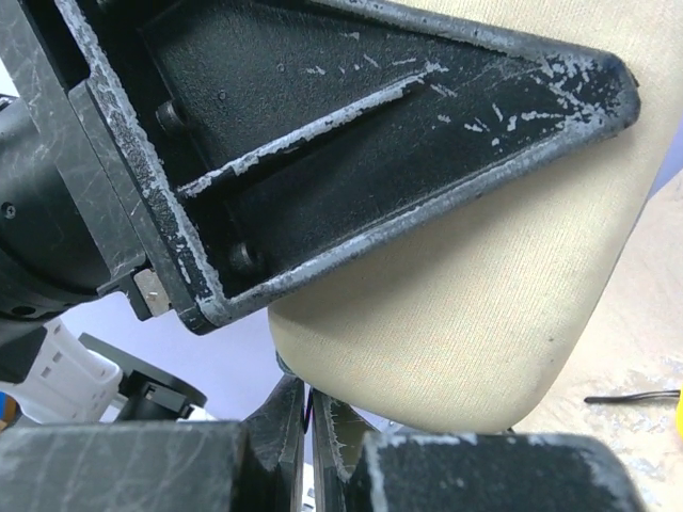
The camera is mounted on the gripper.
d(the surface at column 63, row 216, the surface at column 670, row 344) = 47.2 centimetres
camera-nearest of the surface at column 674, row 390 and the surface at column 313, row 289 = The surface at column 313, row 289
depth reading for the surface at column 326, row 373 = 10.2 centimetres
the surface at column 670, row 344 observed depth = 41.2 centimetres
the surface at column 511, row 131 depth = 8.4 centimetres
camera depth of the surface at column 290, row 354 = 10.4 centimetres
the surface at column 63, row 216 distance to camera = 10.9 centimetres
